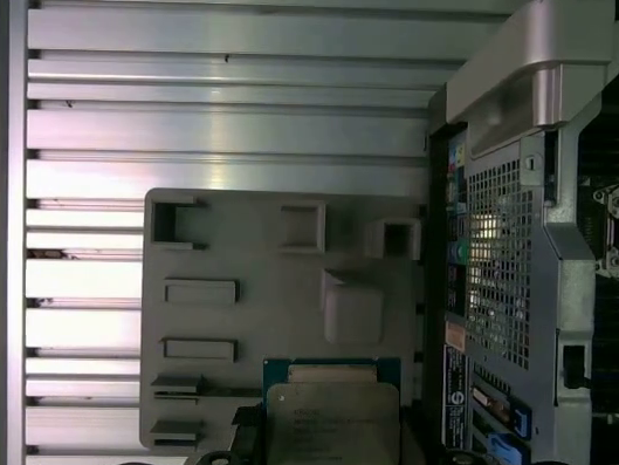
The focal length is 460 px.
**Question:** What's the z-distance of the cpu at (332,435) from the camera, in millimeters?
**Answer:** The z-distance from the camera to the cpu at (332,435) is 140 mm.

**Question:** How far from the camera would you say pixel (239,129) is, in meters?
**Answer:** The camera is separated from pixel (239,129) by 0.367 m.

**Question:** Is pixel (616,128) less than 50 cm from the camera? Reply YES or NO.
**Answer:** YES

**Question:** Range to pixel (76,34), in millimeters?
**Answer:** The z-distance from the camera to pixel (76,34) is 363 mm.

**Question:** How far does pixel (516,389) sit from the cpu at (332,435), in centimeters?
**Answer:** The estimated distance from pixel (516,389) to the cpu at (332,435) is 14.8 cm.

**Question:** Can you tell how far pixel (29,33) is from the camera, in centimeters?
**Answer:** Pixel (29,33) lies at roughly 36.1 cm from the camera.

